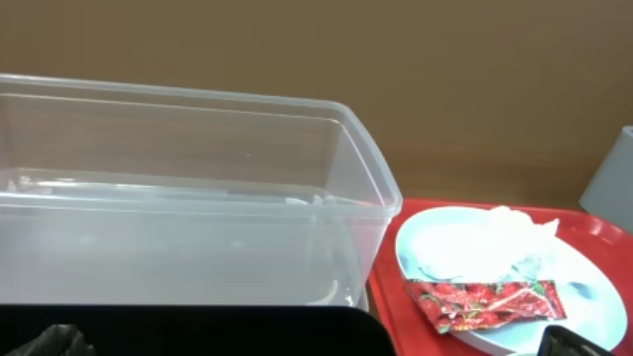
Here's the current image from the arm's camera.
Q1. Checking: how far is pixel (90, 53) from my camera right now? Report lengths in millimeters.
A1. 543mm

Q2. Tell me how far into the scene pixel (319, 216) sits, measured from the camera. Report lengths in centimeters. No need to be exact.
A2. 27cm

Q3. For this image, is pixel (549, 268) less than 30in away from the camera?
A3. yep

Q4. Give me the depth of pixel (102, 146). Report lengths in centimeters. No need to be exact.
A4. 42cm

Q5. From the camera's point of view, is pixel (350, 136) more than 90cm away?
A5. nope

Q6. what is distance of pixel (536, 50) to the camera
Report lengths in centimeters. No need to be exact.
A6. 62cm

